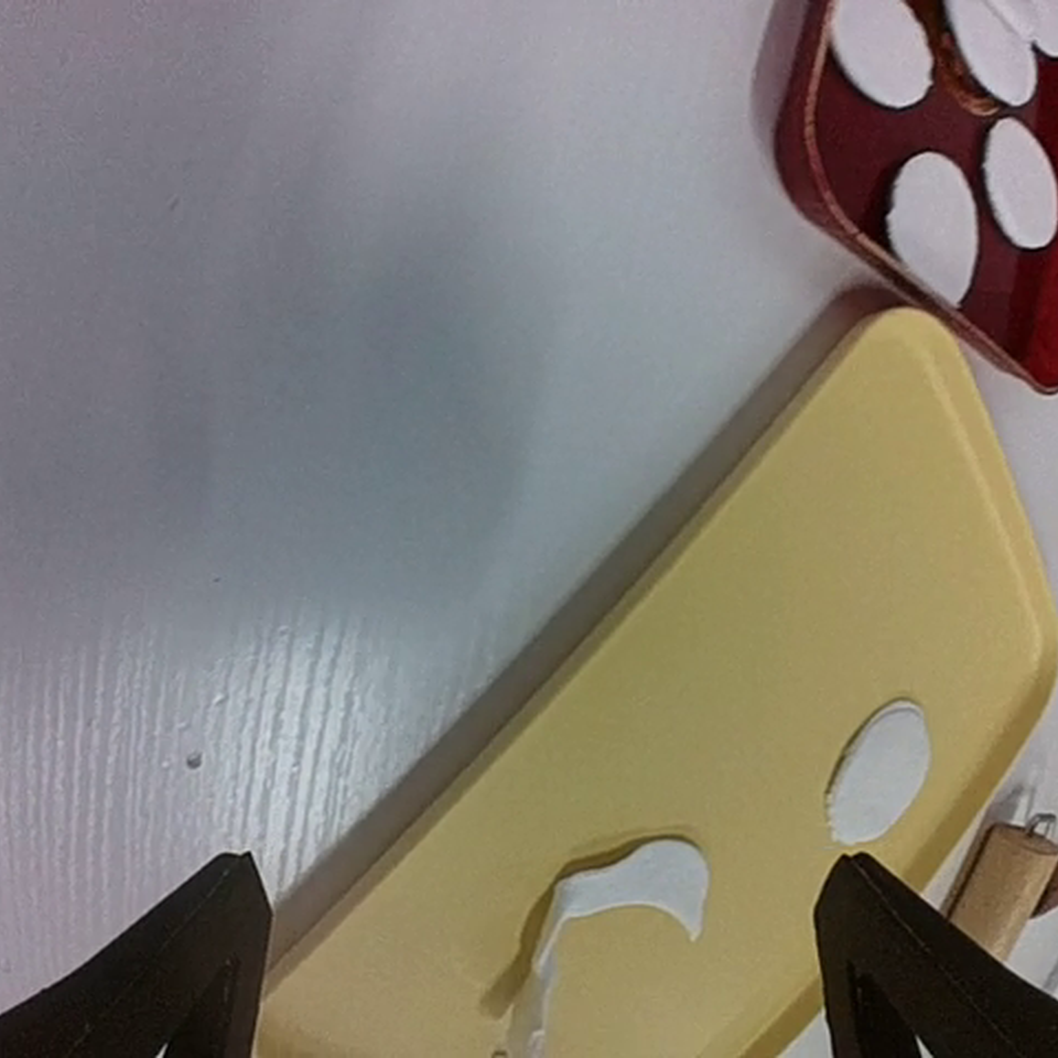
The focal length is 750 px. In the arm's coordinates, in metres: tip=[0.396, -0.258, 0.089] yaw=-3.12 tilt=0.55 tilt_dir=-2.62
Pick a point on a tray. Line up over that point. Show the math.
Tray: at (843, 148)
Spot straight below the gripper: (378, 675)
Offset right in the image ≈ 0.141 m
Offset up in the image ≈ 0.140 m
Image right, in the arm's axes = (cos(yaw), sin(yaw)) = (cos(-3.12), sin(-3.12)) = (-1.000, -0.022)
Image up, in the arm's axes = (-sin(yaw), cos(yaw)) = (0.022, -1.000)
Move = offset right × image right + offset up × image up = 0.141 × (-1.000, -0.022) + 0.140 × (0.022, -1.000) = (-0.138, -0.143) m
New position = tip + move = (0.396, -0.258) + (-0.138, -0.143) = (0.258, -0.401) m
Length of the move = √((-0.138)² + (-0.143)²) = 0.199 m
Already lined up (within 0.02 m)? 0.199 ≥ 0.02, so no
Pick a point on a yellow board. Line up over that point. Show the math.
Yellow board: at (858, 574)
Spot straight below the gripper: (378, 675)
Offset right in the image ≈ 0.152 m
Offset up in the image ≈ 0.007 m
Image right, in the arm's axes = (cos(yaw), sin(yaw)) = (cos(-3.12), sin(-3.12)) = (-1.000, -0.022)
Image up, in the arm's axes = (-sin(yaw), cos(yaw)) = (0.022, -1.000)
Move = offset right × image right + offset up × image up = 0.152 × (-1.000, -0.022) + 0.007 × (0.022, -1.000) = (-0.152, -0.010) m
New position = tip + move = (0.396, -0.258) + (-0.152, -0.010) = (0.244, -0.268) m
Length of the move = √((-0.152)² + (-0.010)²) = 0.152 m
Already lined up (within 0.02 m)? 0.152 ≥ 0.02, so no
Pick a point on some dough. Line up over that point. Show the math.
Dough: at (931, 221)
Spot straight below the gripper: (378, 675)
Offset right in the image ≈ 0.179 m
Offset up in the image ≈ 0.123 m
Image right, in the arm's axes = (cos(yaw), sin(yaw)) = (cos(-3.12), sin(-3.12)) = (-1.000, -0.022)
Image up, in the arm's axes = (-sin(yaw), cos(yaw)) = (0.022, -1.000)
Move = offset right × image right + offset up × image up = 0.179 × (-1.000, -0.022) + 0.123 × (0.022, -1.000) = (-0.176, -0.127) m
New position = tip + move = (0.396, -0.258) + (-0.176, -0.127) = (0.220, -0.385) m
Length of the move = √((-0.176)² + (-0.127)²) = 0.217 m
Already lined up (within 0.02 m)? 0.217 ≥ 0.02, so no
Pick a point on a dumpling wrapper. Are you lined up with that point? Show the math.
Dumpling wrapper: at (1019, 175)
Spot straight below the gripper: (378, 675)
Offset right in the image ≈ 0.241 m
Offset up in the image ≈ 0.154 m
Image right, in the arm's axes = (cos(yaw), sin(yaw)) = (cos(-3.12), sin(-3.12)) = (-1.000, -0.022)
Image up, in the arm's axes = (-sin(yaw), cos(yaw)) = (0.022, -1.000)
Move = offset right × image right + offset up × image up = 0.241 × (-1.000, -0.022) + 0.154 × (0.022, -1.000) = (-0.238, -0.159) m
New position = tip + move = (0.396, -0.258) + (-0.238, -0.159) = (0.158, -0.417) m
Length of the move = √((-0.238)² + (-0.159)²) = 0.286 m
Lined up (within 0.02 m)? 0.286 ≥ 0.02, so no
